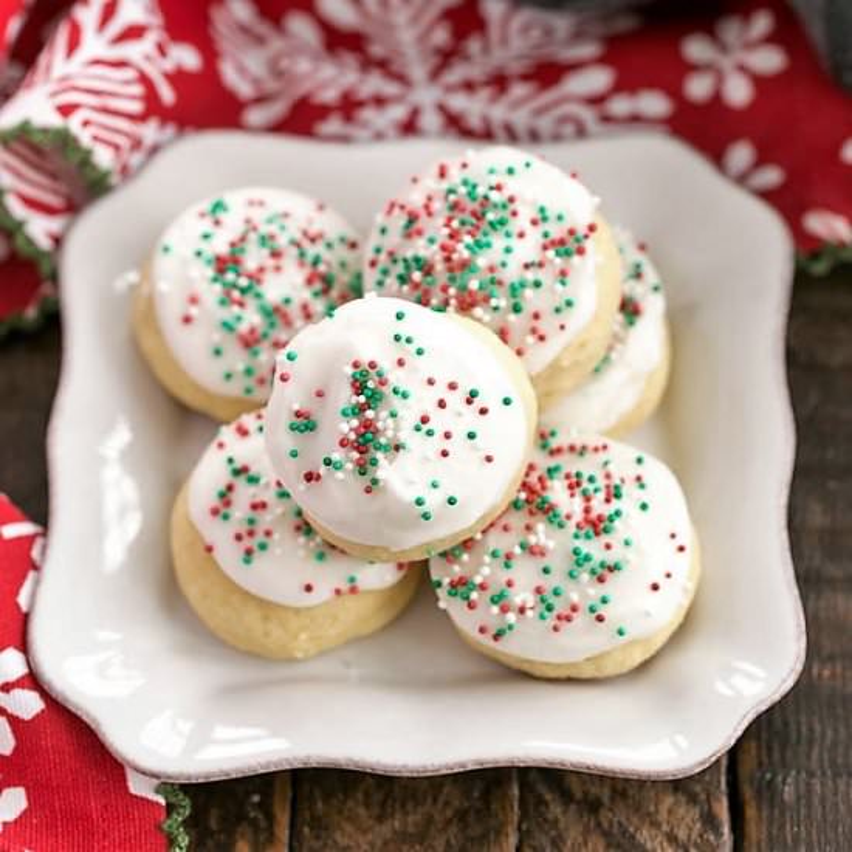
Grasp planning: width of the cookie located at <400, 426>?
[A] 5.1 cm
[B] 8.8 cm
A
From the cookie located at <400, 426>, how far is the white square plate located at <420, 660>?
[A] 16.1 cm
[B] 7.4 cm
B
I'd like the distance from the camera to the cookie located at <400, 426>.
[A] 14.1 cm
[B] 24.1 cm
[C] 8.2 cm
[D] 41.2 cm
D
